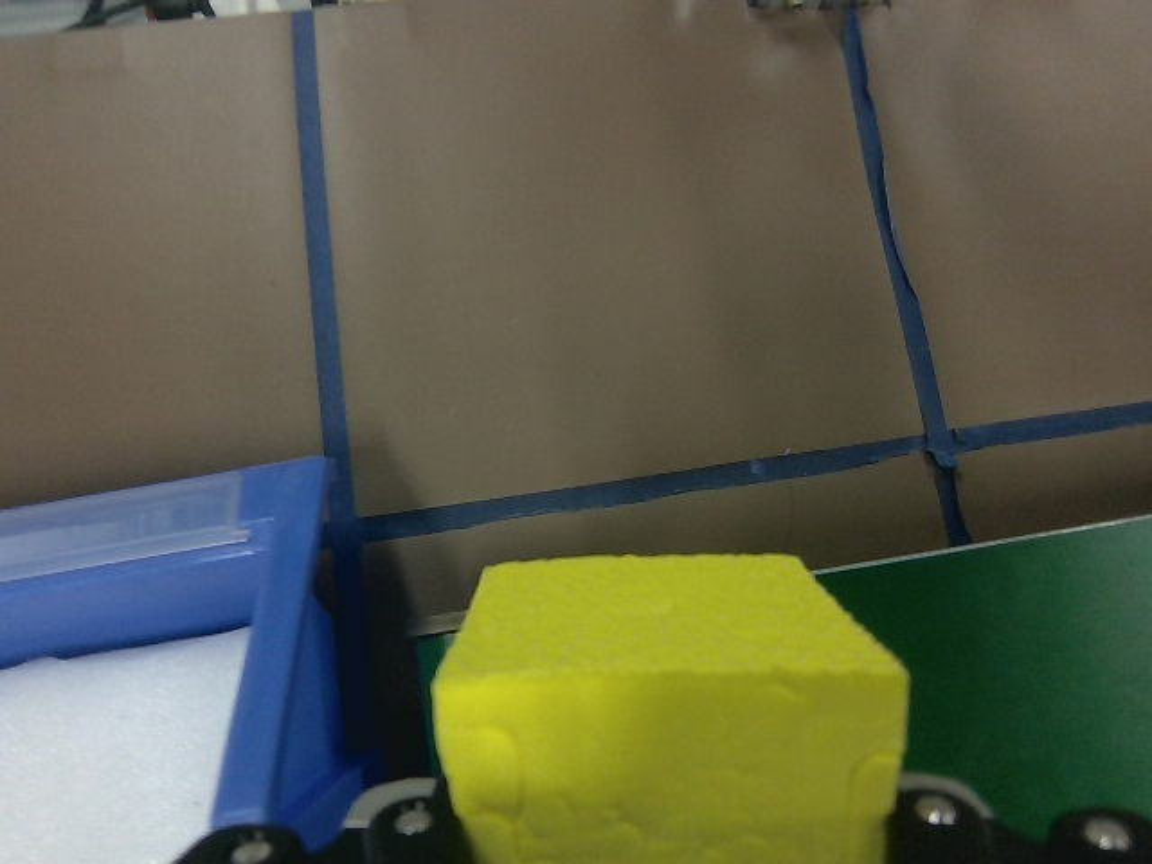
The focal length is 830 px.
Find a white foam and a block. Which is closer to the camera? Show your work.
White foam: at (114, 737), depth ≈ 28.9 cm
Block: at (686, 710), depth ≈ 10.5 cm
Depths: 10.5 < 28.9
Closer: block
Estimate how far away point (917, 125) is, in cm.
34.8
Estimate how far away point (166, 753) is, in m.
0.29
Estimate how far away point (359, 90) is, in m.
0.34
